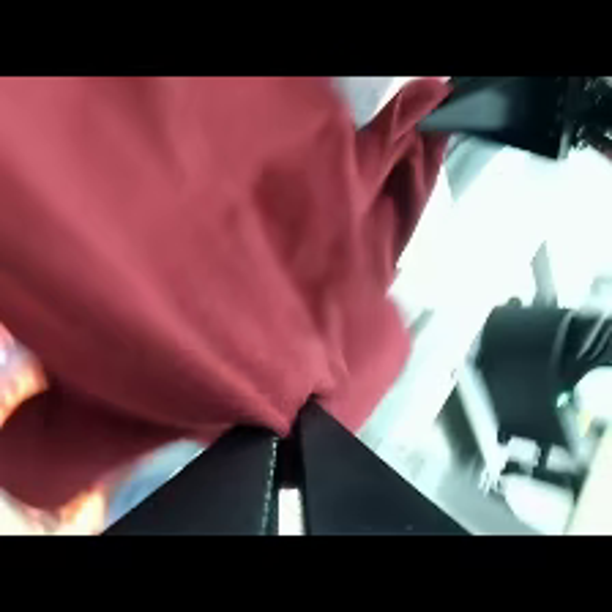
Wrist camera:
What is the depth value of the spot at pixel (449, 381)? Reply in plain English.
The depth is 58.2 centimeters.
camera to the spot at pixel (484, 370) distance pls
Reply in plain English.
61.1 centimeters.
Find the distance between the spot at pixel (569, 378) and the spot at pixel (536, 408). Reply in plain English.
It comes to 4.3 centimeters.
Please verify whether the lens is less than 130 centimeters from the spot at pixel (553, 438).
Yes
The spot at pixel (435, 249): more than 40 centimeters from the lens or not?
Yes
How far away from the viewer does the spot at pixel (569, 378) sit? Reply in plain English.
Roughly 56.5 centimeters from the viewpoint.
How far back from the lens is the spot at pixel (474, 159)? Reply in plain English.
Looks like 61.1 centimeters.
